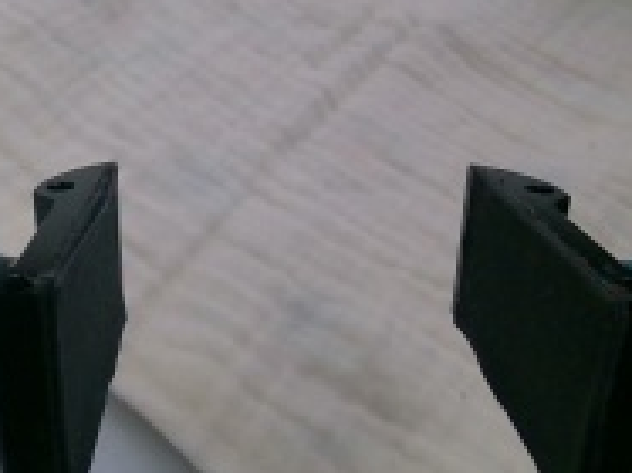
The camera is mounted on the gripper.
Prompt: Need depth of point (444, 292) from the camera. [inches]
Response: Around 7.5 inches.

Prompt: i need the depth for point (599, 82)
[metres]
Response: Around 0.251 metres.

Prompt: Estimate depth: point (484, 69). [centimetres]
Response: Around 24.2 centimetres.

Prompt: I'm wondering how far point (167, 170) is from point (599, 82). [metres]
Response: Around 0.149 metres.

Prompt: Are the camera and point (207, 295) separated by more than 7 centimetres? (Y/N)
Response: Y.

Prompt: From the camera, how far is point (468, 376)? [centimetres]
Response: Around 17.8 centimetres.

